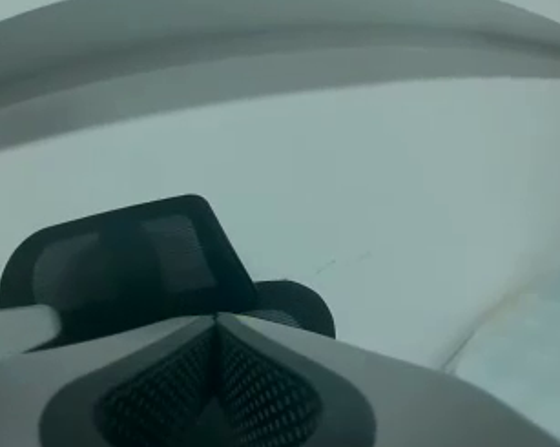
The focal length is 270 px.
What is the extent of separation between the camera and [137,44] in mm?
437

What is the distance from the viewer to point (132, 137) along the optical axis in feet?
1.464

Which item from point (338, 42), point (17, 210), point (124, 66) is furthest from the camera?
point (338, 42)

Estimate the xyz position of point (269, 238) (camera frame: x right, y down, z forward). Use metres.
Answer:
(-0.020, 0.027, 0.511)

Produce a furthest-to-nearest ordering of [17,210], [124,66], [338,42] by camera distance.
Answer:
[338,42] > [124,66] > [17,210]

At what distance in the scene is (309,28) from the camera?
0.555 m

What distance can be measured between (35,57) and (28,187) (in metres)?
0.264

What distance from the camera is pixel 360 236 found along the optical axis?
56.3 cm

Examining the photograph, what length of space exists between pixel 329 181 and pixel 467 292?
44.1 cm

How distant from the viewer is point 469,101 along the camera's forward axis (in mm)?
697

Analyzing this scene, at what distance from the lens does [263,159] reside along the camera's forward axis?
51.5cm

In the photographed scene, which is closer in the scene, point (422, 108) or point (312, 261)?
point (312, 261)

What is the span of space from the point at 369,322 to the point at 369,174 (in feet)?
0.984

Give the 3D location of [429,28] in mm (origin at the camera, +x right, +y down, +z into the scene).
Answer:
(458, -537, 658)

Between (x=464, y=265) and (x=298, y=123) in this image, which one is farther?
(x=464, y=265)

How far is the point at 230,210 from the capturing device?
1.619 ft

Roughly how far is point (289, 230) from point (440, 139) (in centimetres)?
45.9

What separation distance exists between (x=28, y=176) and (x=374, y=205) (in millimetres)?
700

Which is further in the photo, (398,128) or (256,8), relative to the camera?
(398,128)

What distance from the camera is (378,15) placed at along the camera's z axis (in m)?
0.566

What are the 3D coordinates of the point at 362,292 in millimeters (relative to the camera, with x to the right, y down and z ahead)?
(165, 138, 557)

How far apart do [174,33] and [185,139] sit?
0.230 meters

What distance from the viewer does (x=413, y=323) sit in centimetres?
58.4
